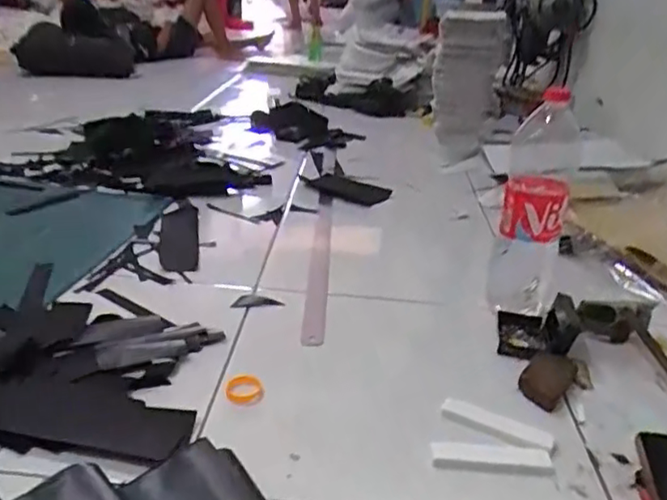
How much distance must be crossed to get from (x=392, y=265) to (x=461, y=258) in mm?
169

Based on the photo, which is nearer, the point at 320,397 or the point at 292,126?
the point at 320,397

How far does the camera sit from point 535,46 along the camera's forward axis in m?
2.052

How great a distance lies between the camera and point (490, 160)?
4.827 feet

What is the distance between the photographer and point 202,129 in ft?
5.668

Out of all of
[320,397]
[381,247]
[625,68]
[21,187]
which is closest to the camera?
[320,397]

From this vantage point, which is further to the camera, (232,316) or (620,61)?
(620,61)

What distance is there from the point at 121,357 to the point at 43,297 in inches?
8.16

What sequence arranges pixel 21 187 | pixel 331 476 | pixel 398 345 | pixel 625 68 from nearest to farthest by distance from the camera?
pixel 331 476 → pixel 398 345 → pixel 21 187 → pixel 625 68

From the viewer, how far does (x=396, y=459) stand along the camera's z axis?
2.031ft

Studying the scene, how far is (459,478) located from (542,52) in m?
1.821

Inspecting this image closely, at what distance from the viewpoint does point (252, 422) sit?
0.657 meters

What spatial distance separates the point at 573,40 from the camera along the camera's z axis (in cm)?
204.3

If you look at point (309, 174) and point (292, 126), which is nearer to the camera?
point (309, 174)

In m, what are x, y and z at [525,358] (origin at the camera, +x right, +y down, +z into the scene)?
(0.245, 0.139, 0.802)

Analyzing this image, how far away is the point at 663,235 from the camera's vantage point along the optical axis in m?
1.056

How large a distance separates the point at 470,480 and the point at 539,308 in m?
0.332

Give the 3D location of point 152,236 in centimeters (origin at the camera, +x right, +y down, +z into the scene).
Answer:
(-32.0, -2.4, 108.9)

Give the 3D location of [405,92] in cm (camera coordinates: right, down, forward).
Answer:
(25.9, -56.5, 224.0)

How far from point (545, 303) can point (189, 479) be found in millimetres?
541

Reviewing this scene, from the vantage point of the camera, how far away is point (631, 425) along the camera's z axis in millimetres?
696

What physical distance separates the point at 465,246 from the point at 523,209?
61.5cm

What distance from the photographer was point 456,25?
1689mm
